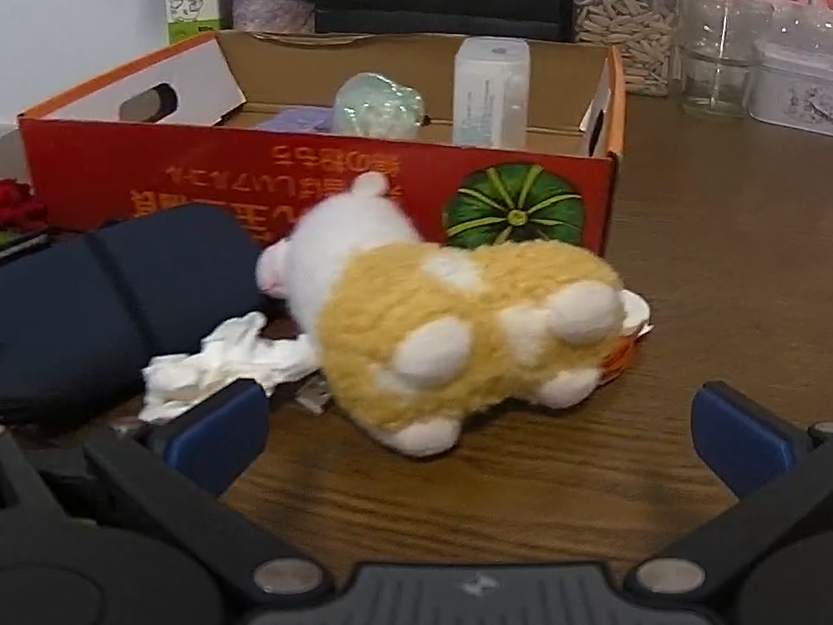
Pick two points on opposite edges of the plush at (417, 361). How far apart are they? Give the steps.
Physical size ~ 6.8 cm
Endpoints: (386, 446), (459, 248)
Apparent size = sqrt((459 - 386)**2 + (446 - 248)**2) = 211 px
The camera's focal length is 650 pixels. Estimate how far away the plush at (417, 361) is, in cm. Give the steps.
Depth = focal length * physical size / apparent size = 650 * 6.8 / 211 = 20.9 cm
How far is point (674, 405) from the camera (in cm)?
23.2
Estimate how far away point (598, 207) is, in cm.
26.4
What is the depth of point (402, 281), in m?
0.19
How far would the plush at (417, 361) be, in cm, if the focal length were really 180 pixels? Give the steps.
Depth = focal length * physical size / apparent size = 180 * 6.8 / 211 = 5.8 cm
